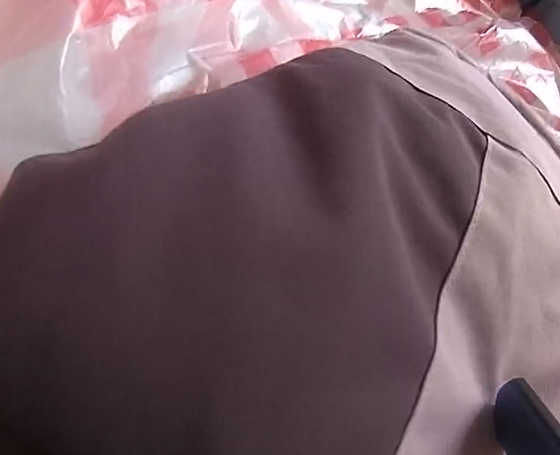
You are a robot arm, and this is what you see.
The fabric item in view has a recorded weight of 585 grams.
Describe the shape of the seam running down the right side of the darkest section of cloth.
The seam is a long, gently curving line.
How far is the dark purple folded panel at column 193, row 326 from where the picture was taken in cm? Digits only.
9.3
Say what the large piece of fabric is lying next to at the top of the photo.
It is next to a crinkled, shiny plastic sheet or bag.
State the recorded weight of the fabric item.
585 grams
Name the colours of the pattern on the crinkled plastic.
The plastic is patterned in red and white, with the red looking pinkish in places.
how far between the point at column 83, row 94 and the point at column 143, row 291
Report lengths in cm. Digits only.
12.4
